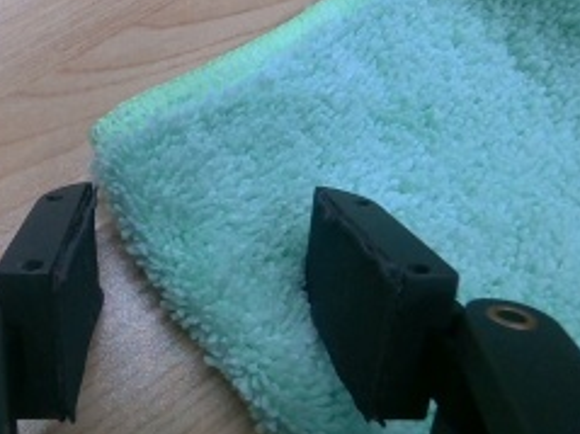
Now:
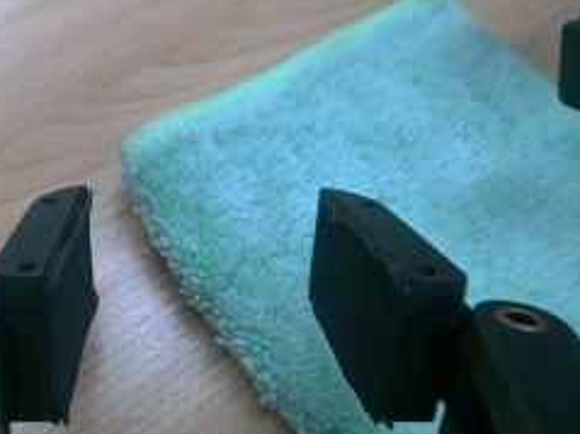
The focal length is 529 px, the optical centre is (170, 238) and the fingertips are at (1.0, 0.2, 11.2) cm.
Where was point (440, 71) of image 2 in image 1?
[485, 31]
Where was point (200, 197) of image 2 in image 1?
[184, 199]
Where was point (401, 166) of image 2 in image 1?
[427, 149]
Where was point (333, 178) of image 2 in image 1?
[347, 163]
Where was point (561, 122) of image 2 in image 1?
out of view
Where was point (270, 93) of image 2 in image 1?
[276, 57]
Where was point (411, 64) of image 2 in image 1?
[452, 19]
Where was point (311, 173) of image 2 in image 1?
[323, 157]
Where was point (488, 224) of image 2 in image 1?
[535, 218]
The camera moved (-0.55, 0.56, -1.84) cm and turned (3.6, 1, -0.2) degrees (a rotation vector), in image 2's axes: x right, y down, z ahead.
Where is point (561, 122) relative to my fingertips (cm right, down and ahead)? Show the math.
Same point in image 1: out of view, so can't triangulate
Depth ≈ 14.6 cm
Right of the camera ≈ 11.0 cm
Down from the camera ≈ -3.2 cm
Offset = (right, down, depth) - fingertips = (11.0, -3.2, 14.6) - (1.0, 0.2, 11.2) = (10.0, -3.4, 3.4) cm
Would closing now pinch that exact spot? no
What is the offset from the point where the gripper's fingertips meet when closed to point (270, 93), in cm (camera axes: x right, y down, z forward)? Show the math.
Same point in image 1: (276, 57)
Lens distortion: small
With the camera's turn undone = (276, 57) rotated by (-3.6, -1, 0.2) degrees = (265, 94)
Disparity in x = 265 - 270 = -5 px, too small to triangulate
Depth ≈ 13.8 cm
Right of the camera = (x - centre x) · depth / focal length = (270 - 170) · 13.8 / 529 = 2.6 cm
Down from the camera = (y - centre y) · depth / focal length = (93 - 238) · 13.8 / 529 = -3.8 cm
Offset = (right, down, depth) - fingertips = (2.6, -3.8, 13.8) - (1.0, 0.2, 11.2) = (1.6, -4.0, 2.6) cm
Would closing now pinch that exact spot? no
